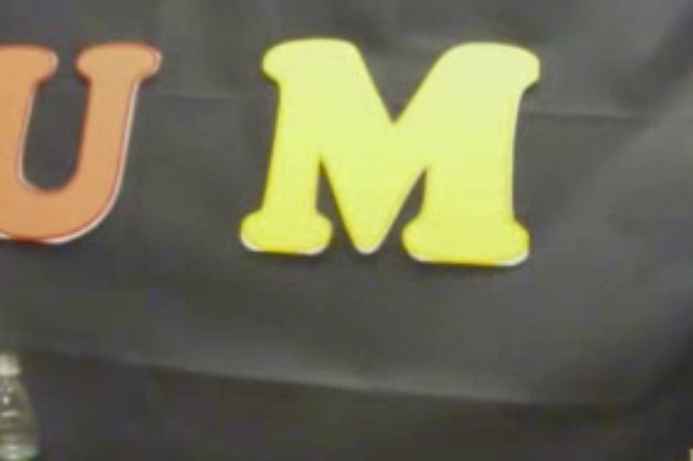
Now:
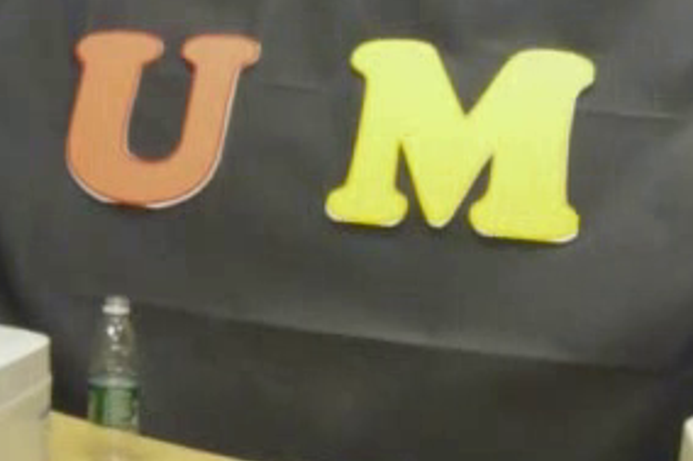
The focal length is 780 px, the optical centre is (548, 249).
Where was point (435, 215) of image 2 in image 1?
[364, 239]
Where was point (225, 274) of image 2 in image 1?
[135, 315]
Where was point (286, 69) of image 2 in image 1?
[191, 79]
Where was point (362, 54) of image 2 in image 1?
[275, 58]
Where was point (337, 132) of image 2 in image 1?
[251, 148]
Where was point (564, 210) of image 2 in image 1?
[511, 228]
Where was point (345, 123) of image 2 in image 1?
[258, 137]
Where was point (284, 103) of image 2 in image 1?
[189, 117]
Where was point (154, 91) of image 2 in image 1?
[50, 111]
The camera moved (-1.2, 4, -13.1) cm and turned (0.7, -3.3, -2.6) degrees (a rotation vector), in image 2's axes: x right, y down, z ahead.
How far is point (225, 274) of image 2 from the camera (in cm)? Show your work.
Match in image 1: (135, 315)
Lens distortion: too large to triangulate
Estimated depth: about 103.1 cm
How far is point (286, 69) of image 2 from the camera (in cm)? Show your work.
Match in image 1: (191, 79)
Lens distortion: too large to triangulate
Estimated depth: about 105.6 cm
